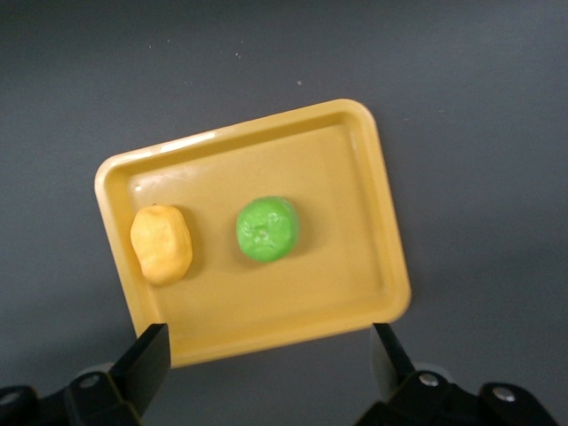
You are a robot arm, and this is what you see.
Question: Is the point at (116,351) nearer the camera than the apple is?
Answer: no

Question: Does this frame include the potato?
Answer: yes

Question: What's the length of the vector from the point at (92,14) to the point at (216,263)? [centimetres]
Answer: 32.8 centimeters

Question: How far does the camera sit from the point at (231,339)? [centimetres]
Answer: 41.7 centimeters

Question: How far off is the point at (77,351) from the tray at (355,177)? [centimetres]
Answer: 41.3 centimeters

